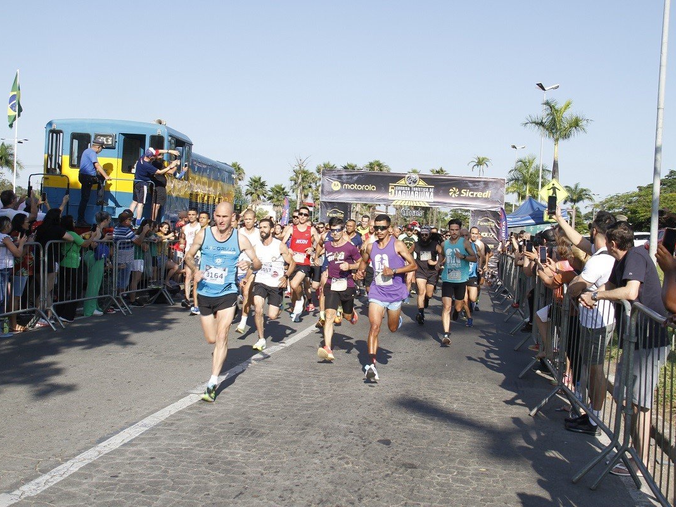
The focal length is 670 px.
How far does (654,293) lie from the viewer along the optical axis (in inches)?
219

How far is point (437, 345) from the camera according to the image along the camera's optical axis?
10988mm

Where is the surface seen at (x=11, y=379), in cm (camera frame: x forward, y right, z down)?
(730, -352, 135)

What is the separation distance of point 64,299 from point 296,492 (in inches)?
313

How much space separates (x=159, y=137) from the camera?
52.3 feet

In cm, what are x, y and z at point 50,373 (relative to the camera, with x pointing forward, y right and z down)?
(761, -323, 135)

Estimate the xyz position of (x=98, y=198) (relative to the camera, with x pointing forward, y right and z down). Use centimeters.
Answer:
(1572, -556, -129)

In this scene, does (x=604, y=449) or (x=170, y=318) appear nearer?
(x=604, y=449)

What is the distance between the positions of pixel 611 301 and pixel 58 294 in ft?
28.6

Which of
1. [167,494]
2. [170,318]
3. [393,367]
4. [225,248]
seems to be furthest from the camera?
[170,318]

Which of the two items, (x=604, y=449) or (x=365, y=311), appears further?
(x=365, y=311)

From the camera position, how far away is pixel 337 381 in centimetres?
788

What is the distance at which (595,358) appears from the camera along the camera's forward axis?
19.8 feet

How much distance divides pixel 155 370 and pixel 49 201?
9.70 metres

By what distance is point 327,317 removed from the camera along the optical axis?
889 cm

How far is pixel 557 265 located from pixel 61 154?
483 inches

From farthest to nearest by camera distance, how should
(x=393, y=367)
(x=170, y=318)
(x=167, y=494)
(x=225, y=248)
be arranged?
(x=170, y=318)
(x=393, y=367)
(x=225, y=248)
(x=167, y=494)

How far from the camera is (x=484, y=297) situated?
69.0 ft

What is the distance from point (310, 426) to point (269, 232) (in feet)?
18.5

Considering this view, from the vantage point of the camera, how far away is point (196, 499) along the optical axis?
4281 mm

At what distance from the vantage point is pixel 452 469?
16.8 feet

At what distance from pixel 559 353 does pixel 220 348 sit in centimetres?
366
